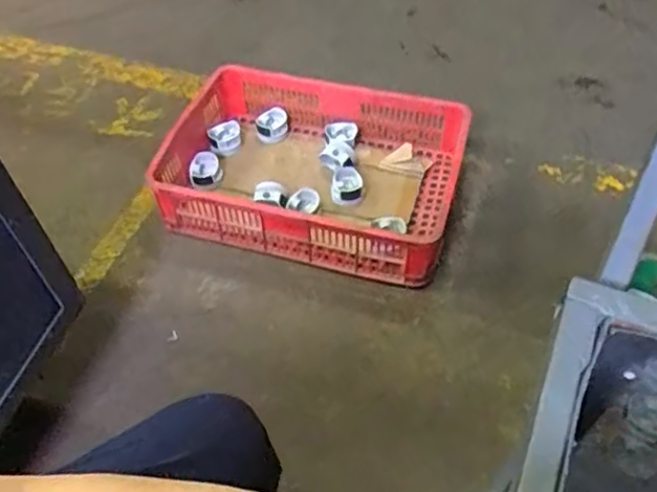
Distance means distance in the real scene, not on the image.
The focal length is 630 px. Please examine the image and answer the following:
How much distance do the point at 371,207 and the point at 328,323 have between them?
31.9 centimetres

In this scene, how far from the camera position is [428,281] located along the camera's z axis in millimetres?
1250

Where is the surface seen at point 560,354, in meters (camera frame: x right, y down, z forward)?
(0.161, 0.076, 0.438)

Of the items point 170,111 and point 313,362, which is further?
point 170,111

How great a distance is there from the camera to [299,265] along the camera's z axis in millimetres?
1305

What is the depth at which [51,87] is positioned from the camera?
1.646m

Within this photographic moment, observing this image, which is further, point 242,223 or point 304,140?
point 304,140

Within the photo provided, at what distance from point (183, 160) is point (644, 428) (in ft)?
3.392

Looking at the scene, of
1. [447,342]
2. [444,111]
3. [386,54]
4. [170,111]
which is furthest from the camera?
[386,54]

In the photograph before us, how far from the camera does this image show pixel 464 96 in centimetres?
170.4

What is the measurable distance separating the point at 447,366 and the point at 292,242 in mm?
396

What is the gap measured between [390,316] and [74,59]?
1142mm

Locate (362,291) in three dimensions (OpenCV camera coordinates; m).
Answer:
(0.068, 0.092, 1.271)

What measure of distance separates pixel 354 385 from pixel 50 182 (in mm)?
800

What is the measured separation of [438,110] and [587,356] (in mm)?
1064

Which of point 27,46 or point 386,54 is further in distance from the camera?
point 386,54

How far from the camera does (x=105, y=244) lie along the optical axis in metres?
1.326

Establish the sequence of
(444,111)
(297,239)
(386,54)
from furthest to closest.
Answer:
(386,54)
(444,111)
(297,239)

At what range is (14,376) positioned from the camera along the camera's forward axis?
0.855 m

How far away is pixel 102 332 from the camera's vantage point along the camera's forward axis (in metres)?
1.201

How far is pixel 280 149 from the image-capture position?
4.929 ft

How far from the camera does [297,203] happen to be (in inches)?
52.92

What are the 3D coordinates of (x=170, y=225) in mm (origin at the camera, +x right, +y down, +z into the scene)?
(-339, -44, 1339)
